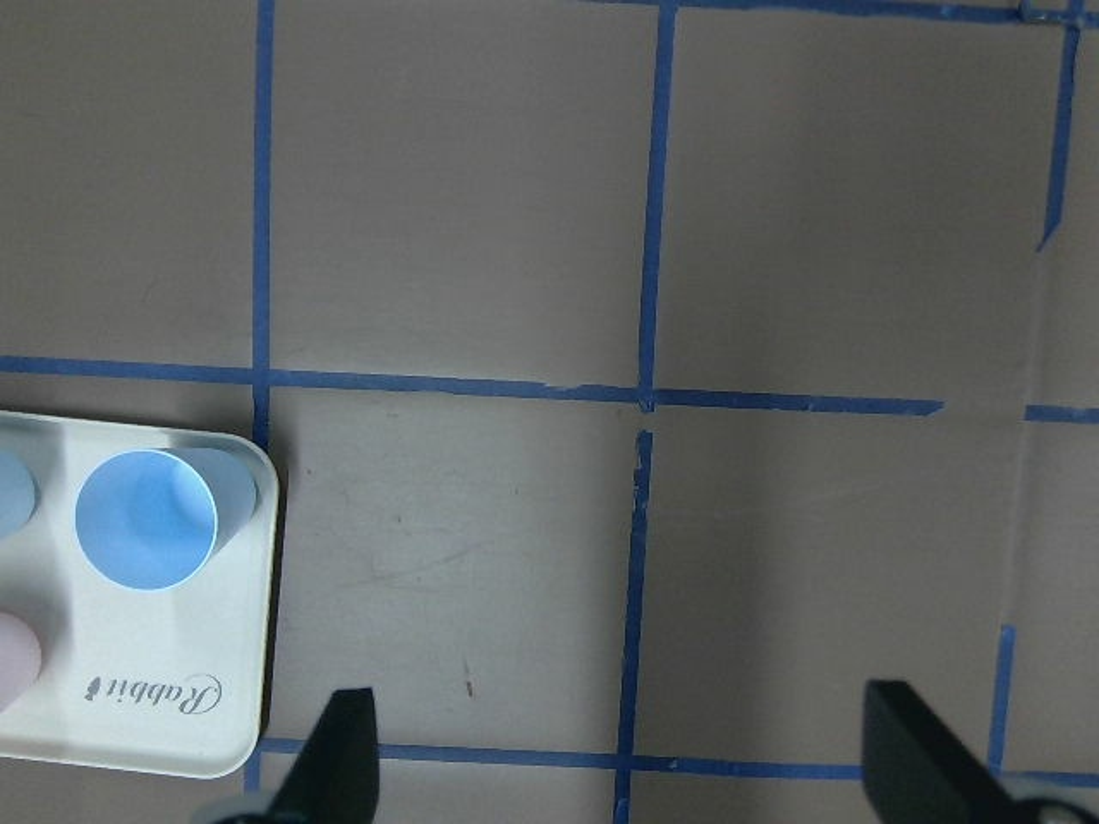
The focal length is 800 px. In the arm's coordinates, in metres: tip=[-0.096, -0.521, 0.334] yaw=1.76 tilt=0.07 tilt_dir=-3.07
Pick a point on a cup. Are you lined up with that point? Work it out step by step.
Cup: at (158, 510)
Going straight down, the gripper lands at: (574, 481)
Error right in the picture ≈ -0.251 m
Error up in the picture ≈ -0.009 m
Picture right, in the arm's axes = (cos(yaw), sin(yaw)) = (cos(1.76), sin(1.76)) = (-0.188, 0.982)
Picture up, in the arm's axes = (-sin(yaw), cos(yaw)) = (-0.982, -0.188)
Move = error right * picture right + error up * picture up = -0.251 * (-0.188, 0.982) + (-0.009) * (-0.982, -0.188) = (0.056, -0.245) m
New position = tip + move = (-0.096, -0.521) + (0.056, -0.245) = (-0.040, -0.766) m
Length of the move = sqrt(0.056^2 + (-0.245)^2) = 0.251 m
Lined up (within 0.02 m)? 0.251 >= 0.02, so no
